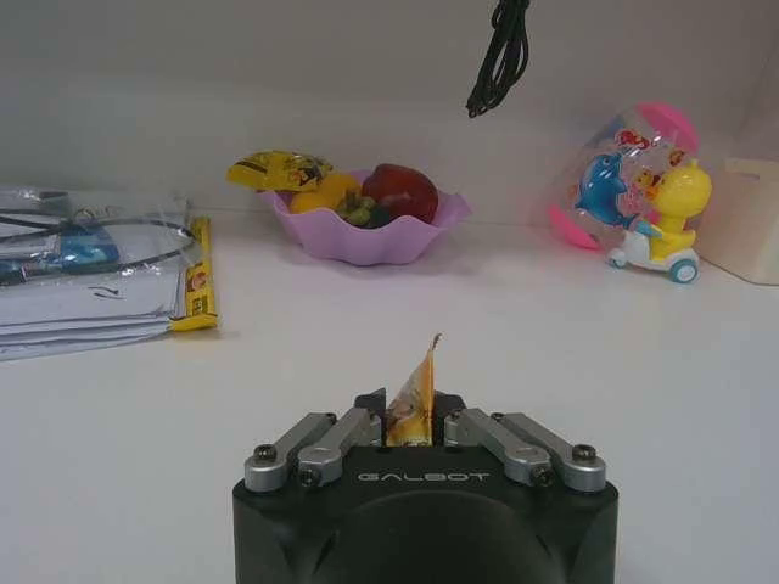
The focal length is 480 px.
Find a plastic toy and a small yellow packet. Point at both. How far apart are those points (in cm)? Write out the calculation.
Plastic toy: pixel (659, 246), depth ≈ 50.3 cm
Small yellow packet: pixel (274, 169), depth ≈ 48.2 cm
Offset across the image ≈ 41.1 cm
Depth offset = 50.3 − 48.2 = 2.1 cm
Straight-line distance = √(offset across the image² + depth offset²) = √(41.1² + 2.1²) = 41.2 cm
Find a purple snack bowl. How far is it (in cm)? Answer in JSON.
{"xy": [325, 236], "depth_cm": 42.8}
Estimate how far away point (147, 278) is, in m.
0.356
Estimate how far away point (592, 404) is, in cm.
29.0
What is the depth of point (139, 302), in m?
0.323
